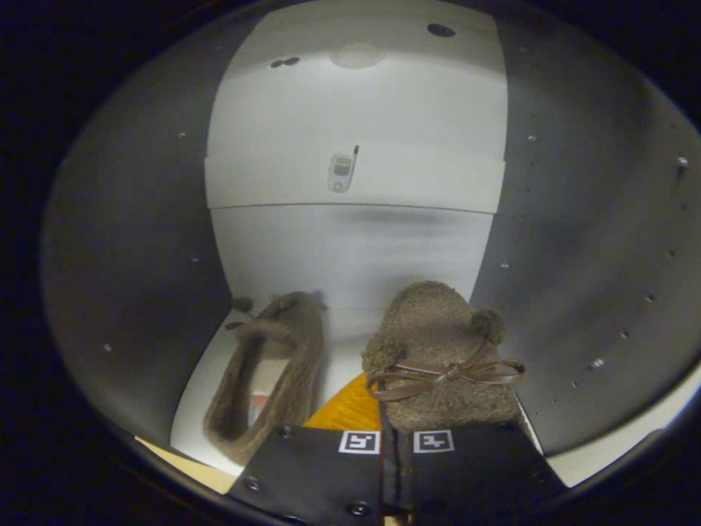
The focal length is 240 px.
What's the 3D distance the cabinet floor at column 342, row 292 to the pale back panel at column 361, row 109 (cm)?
Approximately 25 centimeters.

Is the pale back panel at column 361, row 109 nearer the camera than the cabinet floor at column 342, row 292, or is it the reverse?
It looks like the pale back panel is nearer.

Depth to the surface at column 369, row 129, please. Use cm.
Around 21 centimeters.

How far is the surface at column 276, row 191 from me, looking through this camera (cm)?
Roughly 25 centimeters.

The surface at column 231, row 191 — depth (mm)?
Estimated at 247 millimeters.

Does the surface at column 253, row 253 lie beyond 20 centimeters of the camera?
yep

